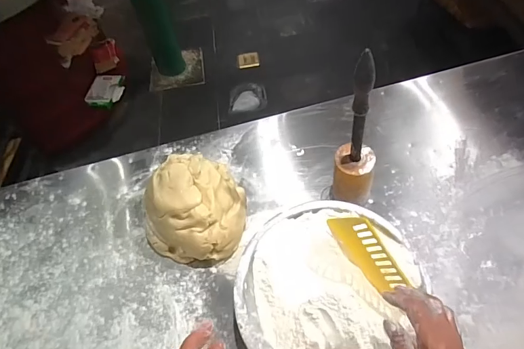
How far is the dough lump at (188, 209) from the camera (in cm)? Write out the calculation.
Opposite edges: (194, 154), (194, 266)
Actual size ≈ 20.2 cm
Apparent size = 266 - 154 = 112 px
Focal length ≈ 390 px
Distance from the camera = focal length * actual size / apparent size = 390 * 20.2 / 112 = 70.3 cm
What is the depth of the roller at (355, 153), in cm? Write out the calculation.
Opposite edges: (369, 49), (345, 202)
Actual size ≈ 25.1 cm
Apparent size = sqrt((369 - 345)^2 + (202 - 49)^2) = 155 px
Distance from the camera = focal length * actual size / apparent size = 390 * 25.1 / 155 = 63.2 cm
